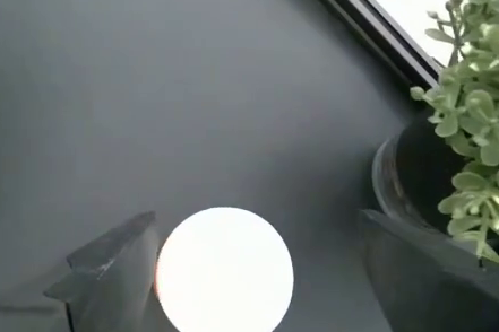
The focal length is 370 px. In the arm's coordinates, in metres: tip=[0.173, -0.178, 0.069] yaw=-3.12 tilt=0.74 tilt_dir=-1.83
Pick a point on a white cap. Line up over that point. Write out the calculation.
White cap: pixel (223, 285)
Spot straight below the gripper: (246, 230)
Gap right in the picture: about -0.007 m
Gap up in the picture: about -0.017 m
Picture right, in the arm's axes = (cos(yaw), sin(yaw)) = (cos(-3.12), sin(-3.12)) = (-1.000, -0.022)
Picture up, in the arm's axes = (-sin(yaw), cos(yaw)) = (0.022, -1.000)
Move = gap right * picture right + gap up * picture up = -0.007 * (-1.000, -0.022) + (-0.017) * (0.022, -1.000) = (0.007, 0.017) m
Target = tip + move = (0.173, -0.178) + (0.007, 0.017) = (0.180, -0.161) m
Distance to move = sqrt(0.007^2 + 0.017^2) = 0.018 m
Lined up before the move (within 0.02 m)? 0.018 < 0.02, so yes
